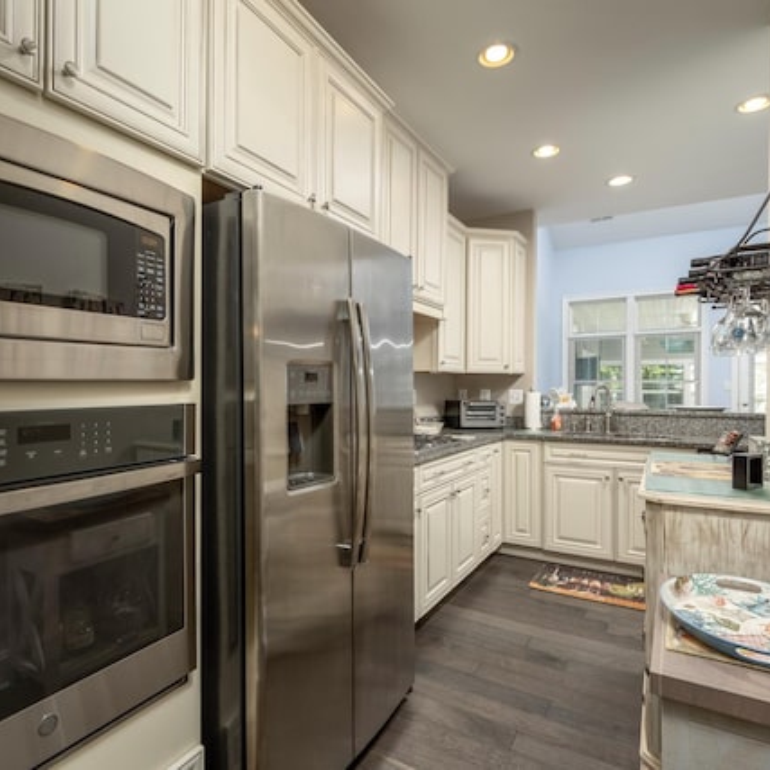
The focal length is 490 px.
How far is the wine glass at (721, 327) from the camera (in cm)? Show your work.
Edges: (727, 306), (727, 354)
Physical size ≈ 17.0 cm
Size in pixels = 354 - 306 = 48 px
Depth = focal length * physical size / size in pixels = 490 * 17.0 / 48 = 173.5 cm
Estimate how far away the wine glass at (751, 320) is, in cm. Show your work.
Edges: (749, 290), (746, 352)
Physical size ≈ 20.6 cm
Size in pixels = sqrt((749 - 746)^2 + (352 - 290)^2) = 62 px
Depth = focal length * physical size / size in pixels = 490 * 20.6 / 62 = 162.8 cm
